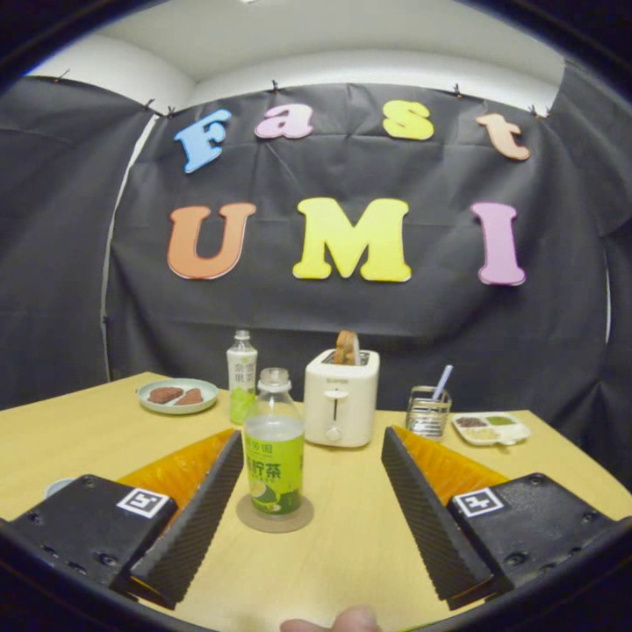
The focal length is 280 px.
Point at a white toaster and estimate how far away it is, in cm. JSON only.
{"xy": [340, 384], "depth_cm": 46.0}
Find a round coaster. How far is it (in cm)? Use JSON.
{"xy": [297, 520], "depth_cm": 24.5}
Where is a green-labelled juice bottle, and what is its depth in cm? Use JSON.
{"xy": [274, 422], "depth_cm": 24.2}
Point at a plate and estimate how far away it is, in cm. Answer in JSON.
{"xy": [184, 383], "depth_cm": 68.0}
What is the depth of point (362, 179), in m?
0.75
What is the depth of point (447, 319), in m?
0.69
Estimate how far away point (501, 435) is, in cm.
41.4
